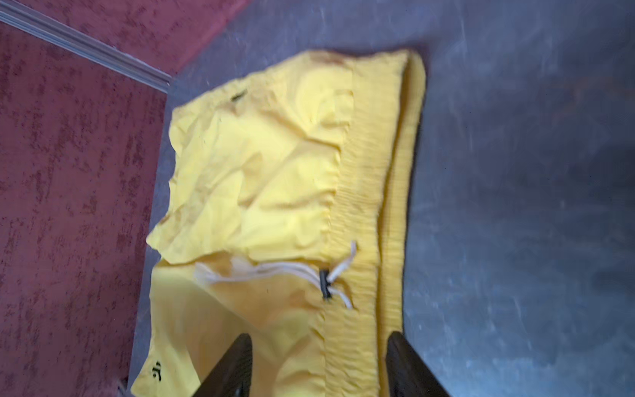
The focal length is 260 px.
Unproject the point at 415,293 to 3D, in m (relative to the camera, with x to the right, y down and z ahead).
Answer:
(0.075, 0.068, 0.197)

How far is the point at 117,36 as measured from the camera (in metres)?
0.591

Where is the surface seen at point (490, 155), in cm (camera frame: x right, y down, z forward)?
(11.8, -2.8, 17.7)

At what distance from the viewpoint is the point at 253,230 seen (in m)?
0.310

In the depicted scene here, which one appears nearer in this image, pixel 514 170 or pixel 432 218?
pixel 514 170

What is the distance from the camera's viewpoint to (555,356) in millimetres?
142

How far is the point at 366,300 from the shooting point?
0.204 meters

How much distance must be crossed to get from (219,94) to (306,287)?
1.149ft

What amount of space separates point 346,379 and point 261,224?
0.169m

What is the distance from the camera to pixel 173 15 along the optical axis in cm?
52.8

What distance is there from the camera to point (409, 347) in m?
0.083

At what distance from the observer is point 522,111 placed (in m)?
0.168

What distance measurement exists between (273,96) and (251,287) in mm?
225

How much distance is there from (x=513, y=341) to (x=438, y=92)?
171 mm

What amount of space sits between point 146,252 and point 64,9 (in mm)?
504

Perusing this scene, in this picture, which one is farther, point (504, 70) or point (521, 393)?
point (504, 70)

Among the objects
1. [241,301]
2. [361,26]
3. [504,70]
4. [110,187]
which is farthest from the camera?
[110,187]

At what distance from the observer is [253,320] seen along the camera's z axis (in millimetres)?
287

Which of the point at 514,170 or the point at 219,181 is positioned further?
the point at 219,181

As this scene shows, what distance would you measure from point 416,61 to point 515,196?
12.6 centimetres

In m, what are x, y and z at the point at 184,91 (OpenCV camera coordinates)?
(-0.312, -0.235, 0.602)

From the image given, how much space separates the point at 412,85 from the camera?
0.217 meters

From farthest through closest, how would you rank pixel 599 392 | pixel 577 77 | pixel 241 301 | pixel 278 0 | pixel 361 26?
1. pixel 278 0
2. pixel 241 301
3. pixel 361 26
4. pixel 577 77
5. pixel 599 392
